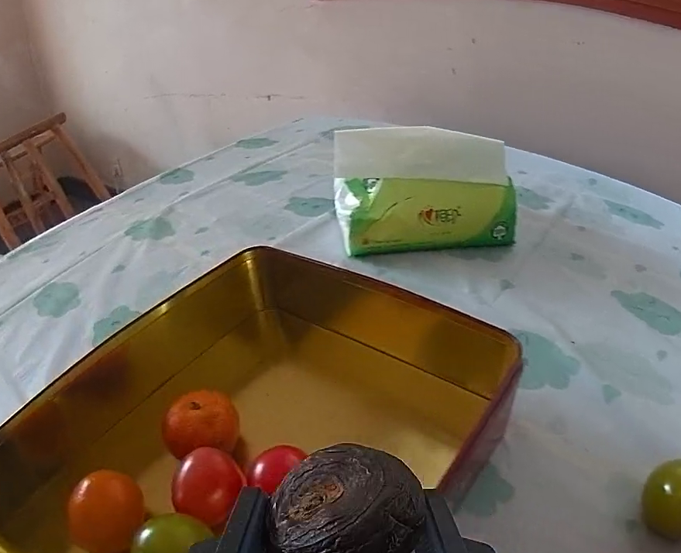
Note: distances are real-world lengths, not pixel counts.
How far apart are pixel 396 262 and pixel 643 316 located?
0.614 feet

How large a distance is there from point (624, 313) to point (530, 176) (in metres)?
0.250

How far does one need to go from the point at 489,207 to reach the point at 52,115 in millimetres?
2860

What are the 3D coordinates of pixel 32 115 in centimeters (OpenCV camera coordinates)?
(-179.3, -106.6, 230.9)

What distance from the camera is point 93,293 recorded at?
0.362 meters

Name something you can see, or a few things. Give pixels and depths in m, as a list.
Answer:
- green tomato (678, 498): 0.146 m

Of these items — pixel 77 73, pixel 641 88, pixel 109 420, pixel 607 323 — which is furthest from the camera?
pixel 77 73

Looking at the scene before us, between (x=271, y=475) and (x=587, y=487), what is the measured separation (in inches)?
5.74

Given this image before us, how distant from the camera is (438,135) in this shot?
0.353 metres

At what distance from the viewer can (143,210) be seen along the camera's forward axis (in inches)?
19.80

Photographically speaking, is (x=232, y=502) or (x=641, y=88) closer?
(x=232, y=502)

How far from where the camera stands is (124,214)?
0.499 metres

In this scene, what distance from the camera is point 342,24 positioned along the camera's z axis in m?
0.926

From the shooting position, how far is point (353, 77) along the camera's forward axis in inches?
38.30

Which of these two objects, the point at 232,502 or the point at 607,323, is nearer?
the point at 232,502

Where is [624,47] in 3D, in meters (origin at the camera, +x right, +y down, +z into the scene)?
(0.429, -0.383, 0.589)

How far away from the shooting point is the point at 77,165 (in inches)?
52.00

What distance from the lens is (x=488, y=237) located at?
1.184 ft
